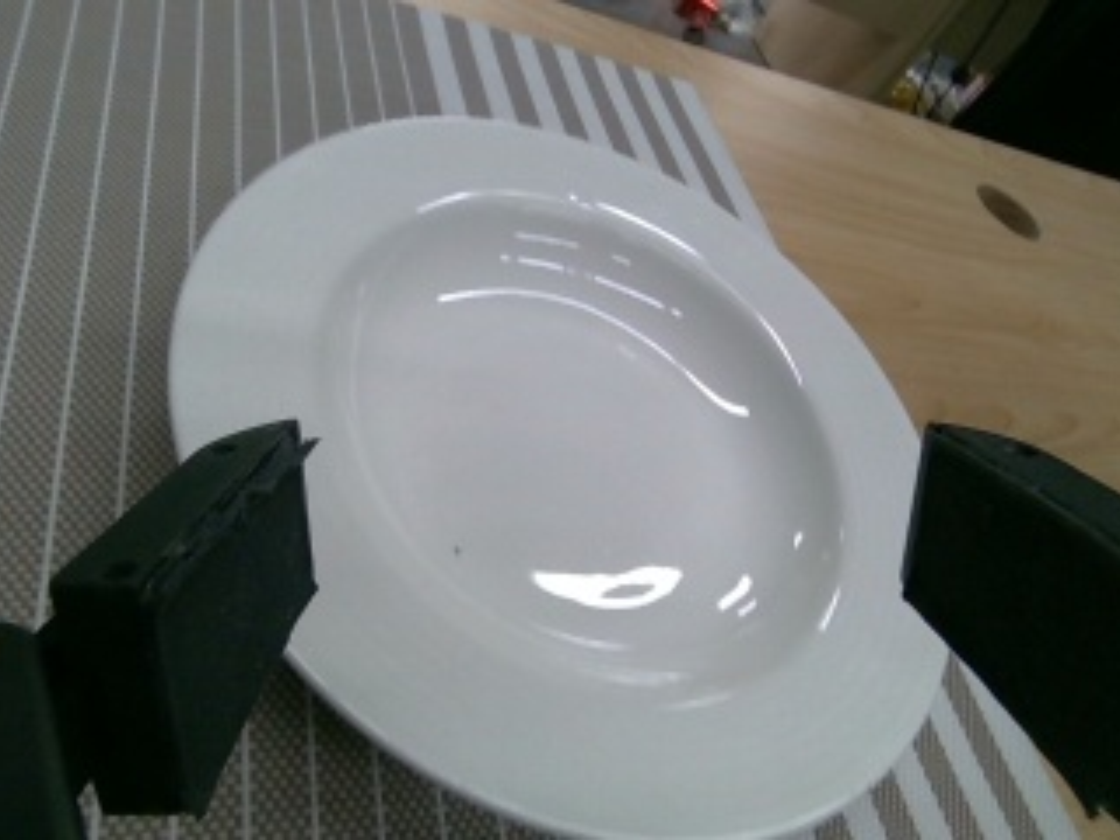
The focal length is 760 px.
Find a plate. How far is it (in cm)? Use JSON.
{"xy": [610, 628], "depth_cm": 19.5}
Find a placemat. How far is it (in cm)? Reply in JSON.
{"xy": [131, 99], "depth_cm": 23.5}
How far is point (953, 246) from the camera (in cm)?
41.5
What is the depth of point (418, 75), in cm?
30.1
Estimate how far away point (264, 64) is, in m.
0.268
